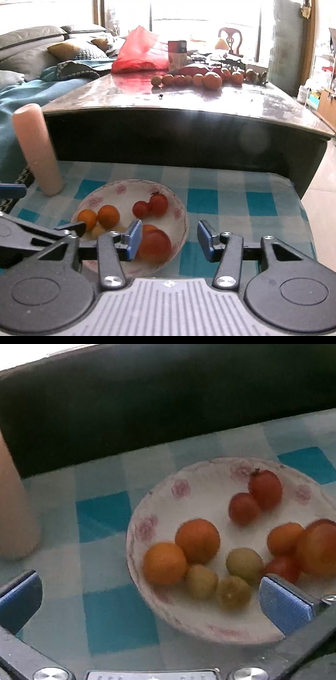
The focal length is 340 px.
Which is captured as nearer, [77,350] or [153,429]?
[77,350]

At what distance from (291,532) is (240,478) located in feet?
0.266

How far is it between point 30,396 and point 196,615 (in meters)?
0.238

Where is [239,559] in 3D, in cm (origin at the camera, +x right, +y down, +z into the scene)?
(5.1, 3.4, 23.8)

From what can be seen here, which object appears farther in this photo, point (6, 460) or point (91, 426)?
point (91, 426)

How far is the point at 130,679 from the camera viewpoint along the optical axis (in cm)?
6.2

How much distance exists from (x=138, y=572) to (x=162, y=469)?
5.52 inches

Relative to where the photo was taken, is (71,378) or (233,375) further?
(233,375)

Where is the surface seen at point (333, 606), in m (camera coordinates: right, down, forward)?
(0.049, 0.028, 0.089)

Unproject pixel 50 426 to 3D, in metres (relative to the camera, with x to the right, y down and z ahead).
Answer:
(-0.117, -0.085, 0.317)

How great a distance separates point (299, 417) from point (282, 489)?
132 millimetres

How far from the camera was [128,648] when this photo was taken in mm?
228

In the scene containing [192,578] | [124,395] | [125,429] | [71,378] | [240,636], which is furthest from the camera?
[125,429]

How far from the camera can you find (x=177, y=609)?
22.7 centimetres

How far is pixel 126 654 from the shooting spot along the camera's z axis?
0.737ft

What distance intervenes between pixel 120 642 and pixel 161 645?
3.0 cm

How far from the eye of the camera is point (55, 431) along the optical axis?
0.323 metres

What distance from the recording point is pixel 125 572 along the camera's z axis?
27.1 centimetres

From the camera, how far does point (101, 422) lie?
328 mm

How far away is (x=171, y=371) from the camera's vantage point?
29.9 cm

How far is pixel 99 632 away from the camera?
0.237m

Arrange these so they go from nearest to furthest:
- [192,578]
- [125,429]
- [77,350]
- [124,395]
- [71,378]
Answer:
[192,578] → [77,350] → [71,378] → [124,395] → [125,429]

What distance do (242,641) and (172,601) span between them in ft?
0.200
